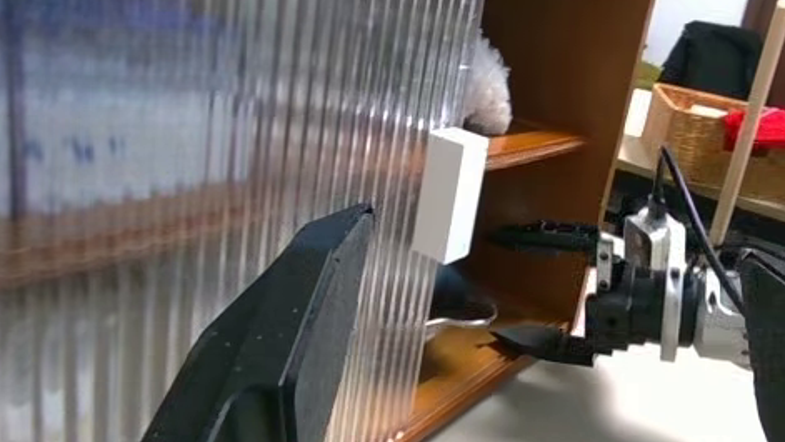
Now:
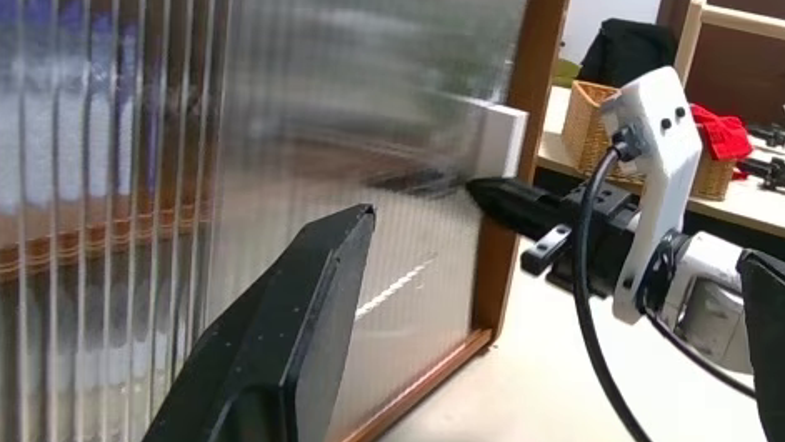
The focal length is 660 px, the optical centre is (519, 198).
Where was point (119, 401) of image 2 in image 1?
hidden
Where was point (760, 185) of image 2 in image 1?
out of view
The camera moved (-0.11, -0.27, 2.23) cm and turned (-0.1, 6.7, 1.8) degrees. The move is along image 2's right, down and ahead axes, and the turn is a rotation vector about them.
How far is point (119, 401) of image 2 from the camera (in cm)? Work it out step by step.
Same point in image 1: hidden, so can't triangulate
Estimated depth ≈ 20.5 cm
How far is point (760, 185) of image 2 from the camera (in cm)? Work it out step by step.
Same point in image 1: out of view, so can't triangulate
Estimated depth ≈ 134.8 cm
